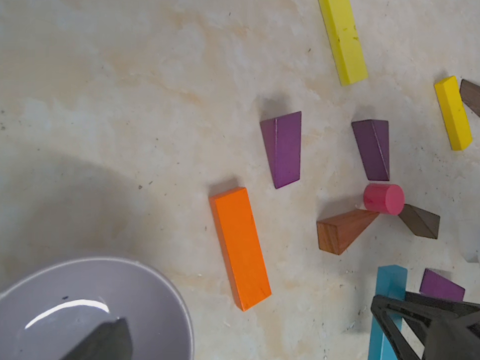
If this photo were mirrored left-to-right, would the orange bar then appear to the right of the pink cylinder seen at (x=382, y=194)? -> yes
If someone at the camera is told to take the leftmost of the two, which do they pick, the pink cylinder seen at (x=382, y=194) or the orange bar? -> the orange bar
